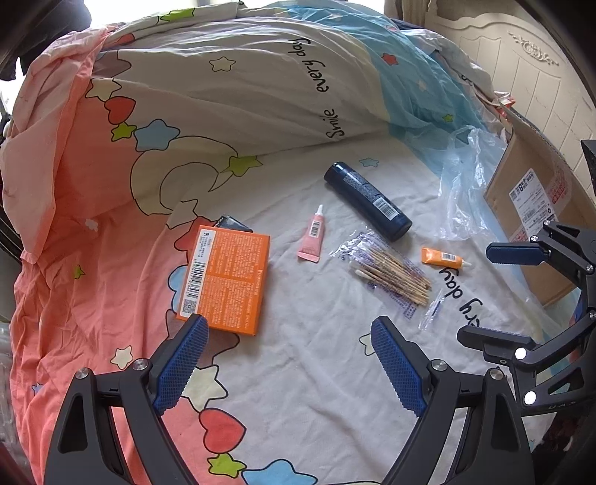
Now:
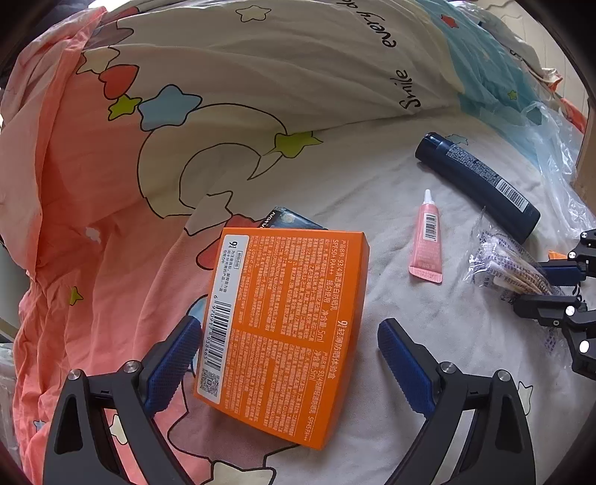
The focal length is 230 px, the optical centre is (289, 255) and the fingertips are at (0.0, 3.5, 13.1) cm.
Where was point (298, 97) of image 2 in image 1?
[247, 133]
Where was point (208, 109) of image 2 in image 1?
[184, 139]
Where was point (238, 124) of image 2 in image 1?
[204, 150]
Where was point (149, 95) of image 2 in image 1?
[142, 124]
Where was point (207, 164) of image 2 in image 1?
[181, 177]
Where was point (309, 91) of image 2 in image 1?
[254, 129]
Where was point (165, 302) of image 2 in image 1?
[155, 270]
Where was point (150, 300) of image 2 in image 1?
[146, 270]
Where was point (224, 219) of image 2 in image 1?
[192, 219]
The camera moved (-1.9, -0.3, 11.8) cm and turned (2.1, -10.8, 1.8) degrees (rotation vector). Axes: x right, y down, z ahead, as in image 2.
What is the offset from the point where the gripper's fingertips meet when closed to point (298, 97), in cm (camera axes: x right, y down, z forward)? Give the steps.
Same point in image 1: (247, 133)
Lens distortion: too large to triangulate
Depth ≈ 20.2 cm
Right of the camera ≈ 1.0 cm
Down from the camera ≈ -16.7 cm
Offset = (right, down, depth) - fingertips = (1.0, -16.7, 20.2) - (0.0, 3.5, 13.1) = (1.0, -20.2, 7.1) cm
Between the fingers? no
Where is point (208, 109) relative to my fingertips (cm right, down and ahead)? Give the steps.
Same point in image 1: (184, 139)
Lens distortion: too large to triangulate
Depth ≈ 19.5 cm
Right of the camera ≈ -8.4 cm
Down from the camera ≈ -15.2 cm
Offset = (right, down, depth) - fingertips = (-8.4, -15.2, 19.5) - (0.0, 3.5, 13.1) = (-8.4, -18.7, 6.4) cm
Between the fingers? no
